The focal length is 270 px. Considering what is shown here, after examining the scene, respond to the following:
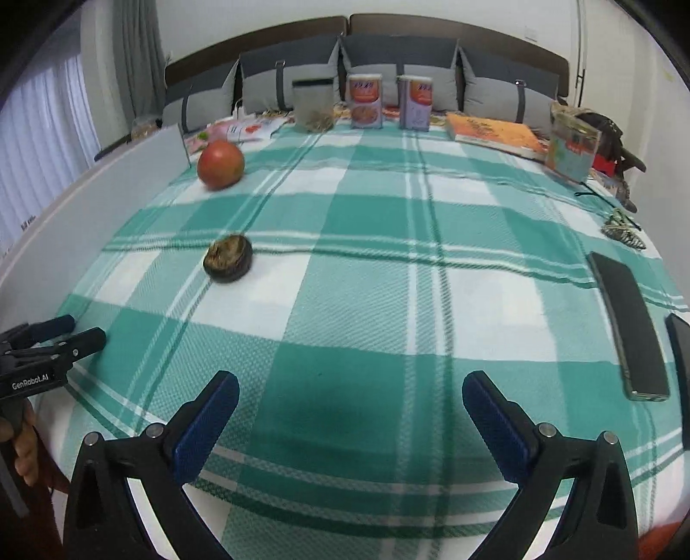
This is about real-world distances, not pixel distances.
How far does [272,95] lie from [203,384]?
139.5cm

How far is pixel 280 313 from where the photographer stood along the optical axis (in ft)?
0.55

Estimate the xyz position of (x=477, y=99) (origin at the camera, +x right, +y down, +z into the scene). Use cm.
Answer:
(61.1, -93.6, 89.3)

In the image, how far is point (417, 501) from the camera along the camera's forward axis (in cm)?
9.1

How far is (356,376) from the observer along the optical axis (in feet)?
0.45

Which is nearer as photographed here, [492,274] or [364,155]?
[492,274]

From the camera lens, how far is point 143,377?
13.3cm

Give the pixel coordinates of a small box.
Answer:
(574,147)

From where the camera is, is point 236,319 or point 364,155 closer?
point 236,319

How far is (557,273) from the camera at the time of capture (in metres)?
0.18

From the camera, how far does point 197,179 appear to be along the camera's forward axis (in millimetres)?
347

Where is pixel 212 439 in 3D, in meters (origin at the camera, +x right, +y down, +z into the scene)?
(-0.048, 0.051, 0.076)

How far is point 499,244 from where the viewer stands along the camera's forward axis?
0.20 meters

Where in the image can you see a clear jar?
[315, 103]

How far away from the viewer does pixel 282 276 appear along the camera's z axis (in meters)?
0.19

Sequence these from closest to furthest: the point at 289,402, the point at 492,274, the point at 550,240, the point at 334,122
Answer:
the point at 289,402
the point at 492,274
the point at 550,240
the point at 334,122

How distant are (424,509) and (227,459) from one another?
0.10 m

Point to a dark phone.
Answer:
[628, 323]

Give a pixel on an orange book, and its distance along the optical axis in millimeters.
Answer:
[496, 132], 396 millimeters

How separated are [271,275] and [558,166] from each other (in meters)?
0.47

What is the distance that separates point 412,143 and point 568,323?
371 mm
